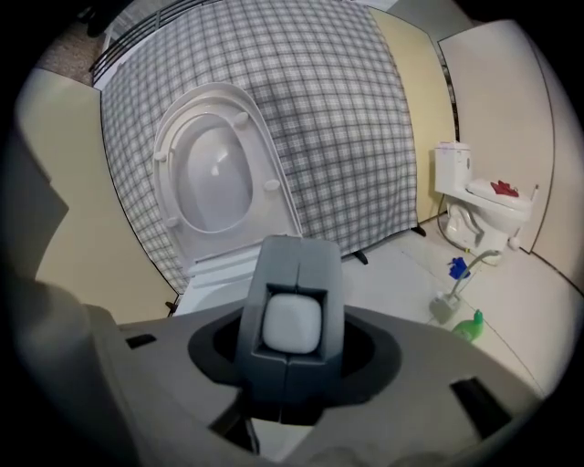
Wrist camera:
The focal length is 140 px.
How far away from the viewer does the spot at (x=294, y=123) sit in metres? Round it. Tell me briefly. The spot at (x=294, y=123) sits 0.50 m from the camera.
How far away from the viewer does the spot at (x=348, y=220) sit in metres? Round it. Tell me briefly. The spot at (x=348, y=220) sits 0.74 m from the camera.
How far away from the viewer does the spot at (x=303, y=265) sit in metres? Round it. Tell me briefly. The spot at (x=303, y=265) sits 0.07 m from the camera.
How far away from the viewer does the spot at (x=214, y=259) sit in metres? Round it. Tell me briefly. The spot at (x=214, y=259) sits 0.37 m from the camera.
